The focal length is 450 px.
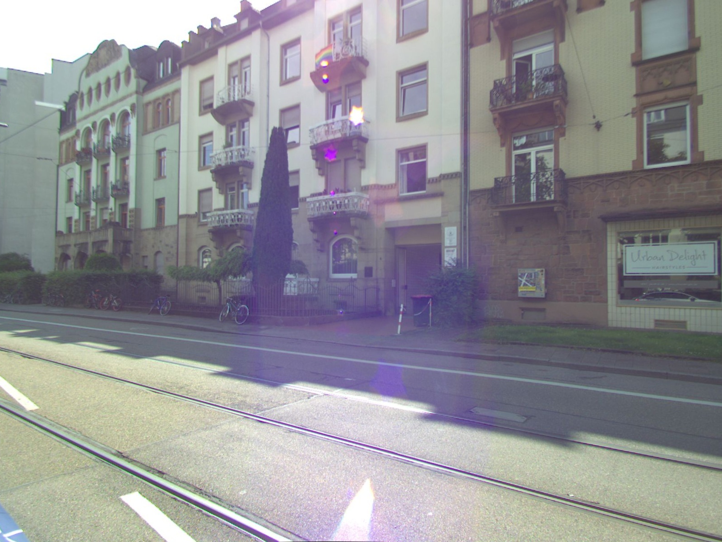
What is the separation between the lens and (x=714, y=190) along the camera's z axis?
14.1 metres

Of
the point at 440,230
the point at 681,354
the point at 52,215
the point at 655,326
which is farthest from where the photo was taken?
the point at 52,215

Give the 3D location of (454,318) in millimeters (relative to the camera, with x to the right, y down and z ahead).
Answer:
(3280, 1624, 16127)

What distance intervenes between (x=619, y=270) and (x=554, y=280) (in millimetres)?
1990

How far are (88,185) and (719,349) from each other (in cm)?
4253

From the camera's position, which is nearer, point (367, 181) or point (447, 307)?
point (447, 307)

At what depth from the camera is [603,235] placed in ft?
51.6

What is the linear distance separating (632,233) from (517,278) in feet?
12.8

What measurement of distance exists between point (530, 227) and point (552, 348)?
7164mm

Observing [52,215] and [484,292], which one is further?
[52,215]

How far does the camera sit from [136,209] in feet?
105

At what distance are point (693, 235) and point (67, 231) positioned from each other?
4519 centimetres

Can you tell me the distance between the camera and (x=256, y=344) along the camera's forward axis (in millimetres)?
11659

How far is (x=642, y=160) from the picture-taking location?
15.1 metres

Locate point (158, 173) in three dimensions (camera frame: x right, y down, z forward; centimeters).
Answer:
(-1464, -687, 3163)

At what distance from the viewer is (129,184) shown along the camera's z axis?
3237 centimetres

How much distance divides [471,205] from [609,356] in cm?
933

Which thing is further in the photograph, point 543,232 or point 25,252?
point 25,252

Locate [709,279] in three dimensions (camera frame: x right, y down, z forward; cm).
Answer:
(1036, 26, 1410)

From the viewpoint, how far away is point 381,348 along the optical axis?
460 inches

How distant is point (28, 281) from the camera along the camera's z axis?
2915 cm

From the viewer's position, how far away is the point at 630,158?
15307 millimetres

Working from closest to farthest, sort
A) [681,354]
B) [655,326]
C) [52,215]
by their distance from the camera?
[681,354], [655,326], [52,215]
